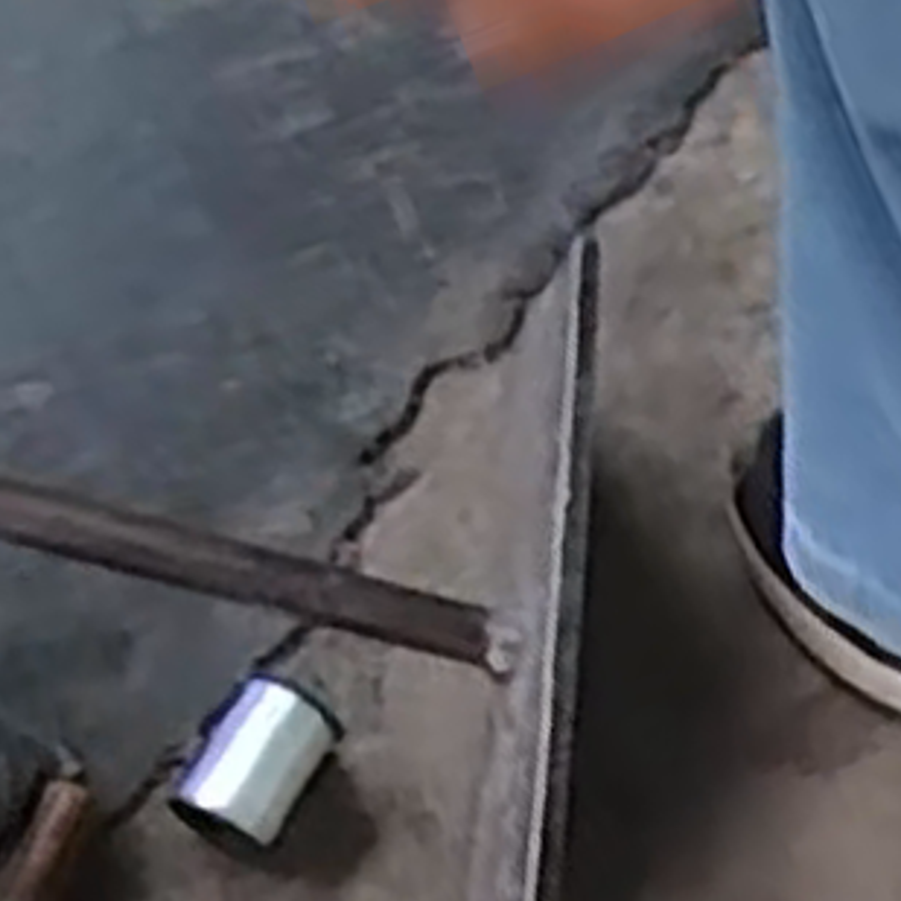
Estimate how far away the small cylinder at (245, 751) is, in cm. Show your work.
Endpoints: (302, 687), (207, 834)
Physical span ≈ 5.8 cm
Span in the image = √((302 − 207)² + (834 − 687)²) = 175 px
Focal length ≈ 2140 px
Distance = focal length × physical span / span in the image = 2140 × 5.8 / 175 = 70.9 cm
